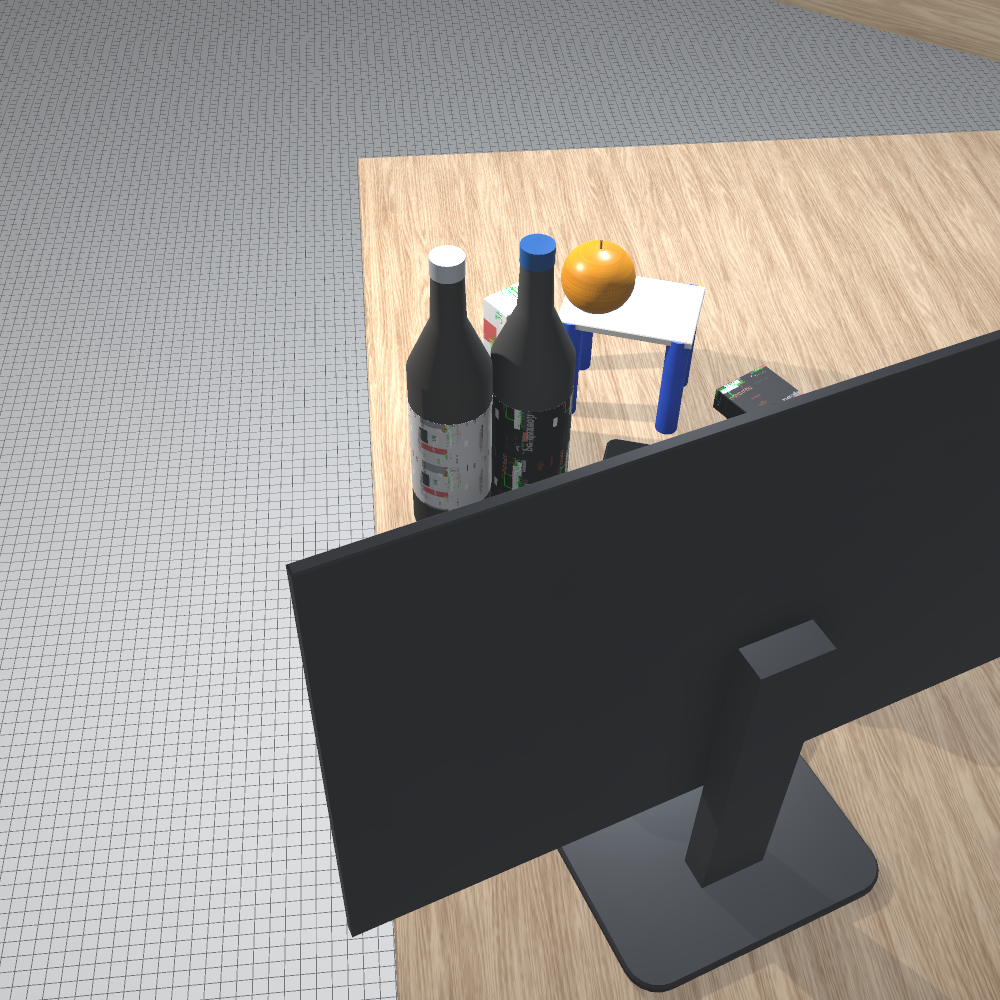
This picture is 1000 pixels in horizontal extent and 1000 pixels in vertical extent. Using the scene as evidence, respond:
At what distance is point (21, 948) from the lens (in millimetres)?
1582

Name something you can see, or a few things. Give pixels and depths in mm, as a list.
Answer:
- bottle [532,378]: 1064 mm

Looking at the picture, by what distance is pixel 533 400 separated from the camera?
1081mm

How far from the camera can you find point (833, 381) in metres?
1.35

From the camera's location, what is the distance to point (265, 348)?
7.954 ft

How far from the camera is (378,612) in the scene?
0.57 meters

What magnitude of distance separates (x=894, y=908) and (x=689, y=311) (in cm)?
59.7

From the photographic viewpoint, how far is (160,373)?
2368 millimetres

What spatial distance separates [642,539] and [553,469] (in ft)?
1.73

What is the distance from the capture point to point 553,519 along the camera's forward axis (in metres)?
0.58

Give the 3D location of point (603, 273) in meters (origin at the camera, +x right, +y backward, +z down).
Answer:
(0.100, -1.183, -0.218)

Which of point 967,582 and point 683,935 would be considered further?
point 683,935

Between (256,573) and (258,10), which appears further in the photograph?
(258,10)

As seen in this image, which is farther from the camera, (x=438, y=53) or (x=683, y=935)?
(x=438, y=53)

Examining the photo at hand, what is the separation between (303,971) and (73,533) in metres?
0.88

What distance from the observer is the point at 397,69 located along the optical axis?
3.22 metres

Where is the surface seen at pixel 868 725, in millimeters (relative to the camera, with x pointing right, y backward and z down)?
(314, -1045, 192)

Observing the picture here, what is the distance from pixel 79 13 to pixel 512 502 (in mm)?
3378
